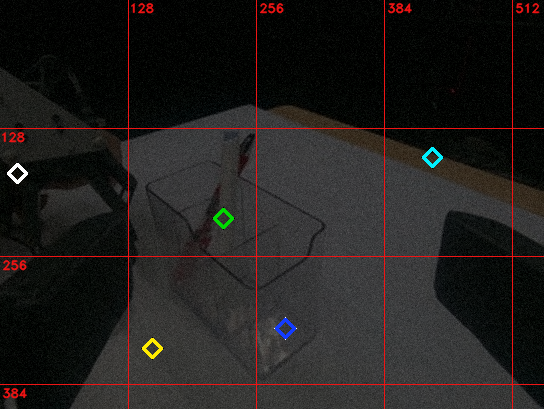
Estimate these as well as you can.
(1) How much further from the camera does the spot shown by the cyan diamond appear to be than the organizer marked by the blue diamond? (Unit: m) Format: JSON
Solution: {"result_m": 0.343}
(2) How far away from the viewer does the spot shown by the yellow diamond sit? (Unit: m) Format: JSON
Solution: {"result_m": 0.269}
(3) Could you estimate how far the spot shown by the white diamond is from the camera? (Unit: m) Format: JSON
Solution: {"result_m": 0.266}
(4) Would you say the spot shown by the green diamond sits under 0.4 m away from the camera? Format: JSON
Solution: {"result": true}
